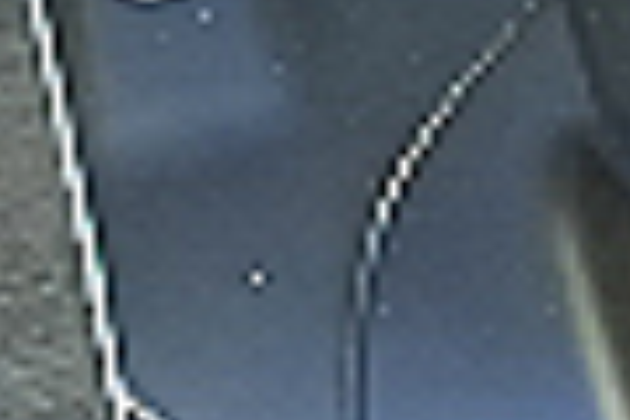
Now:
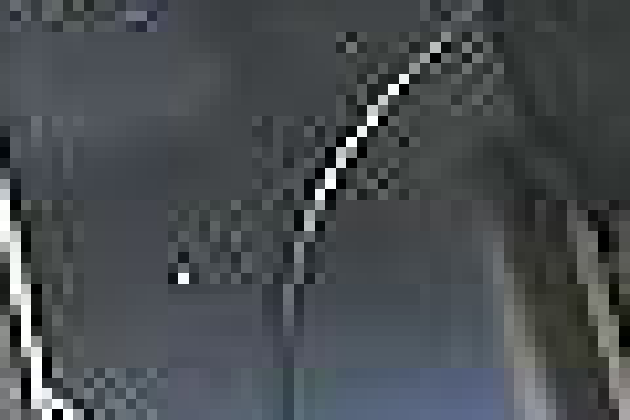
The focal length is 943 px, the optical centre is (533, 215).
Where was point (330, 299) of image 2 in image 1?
[403, 301]
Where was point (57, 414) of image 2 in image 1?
[130, 413]
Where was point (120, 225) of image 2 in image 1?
[192, 227]
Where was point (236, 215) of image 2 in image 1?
[306, 215]
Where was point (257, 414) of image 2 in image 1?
[330, 415]
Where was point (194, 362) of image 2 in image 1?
[265, 364]
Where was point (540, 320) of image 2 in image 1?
[618, 322]
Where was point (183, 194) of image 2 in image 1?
[253, 194]
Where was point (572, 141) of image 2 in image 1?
out of view
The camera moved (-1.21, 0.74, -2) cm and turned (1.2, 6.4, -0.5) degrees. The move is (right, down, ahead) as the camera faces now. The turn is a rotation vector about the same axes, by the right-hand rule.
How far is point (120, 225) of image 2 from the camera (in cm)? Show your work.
In image 1: (192, 227)
Lens distortion: small
Corrected for the turn = (192, 227) rotated by (-1.2, -6.4, 0.5) degrees = (67, 244)
Parallax in x = 67 − 120 = -53 px
Pixels from centre = 67 − 533 = -466 px
Depth = (focal length × move right − pixels from centre × move ahead) / parallax = (943 × (-1.21) − (-466) × (-2)) / (-53) = (-1141.03 − 932) / (-53) = -2073.03 / (-53) = 39.1 cm
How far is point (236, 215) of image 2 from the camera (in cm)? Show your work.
In image 1: (306, 215)
Lens distortion: small
Corrected for the turn = (306, 215) rotated by (-1.2, -6.4, 0.5) degrees = (191, 233)
Parallax in x = 191 − 236 = -45 px
Pixels from centre = 191 − 533 = -342 px
Depth = (focal length × move right − pixels from centre × move ahead) / parallax = (943 × (-1.21) − (-342) × (-2)) / (-45) = (-1141.03 − 684) / (-45) = -1825.03 / (-45) = 40.6 cm
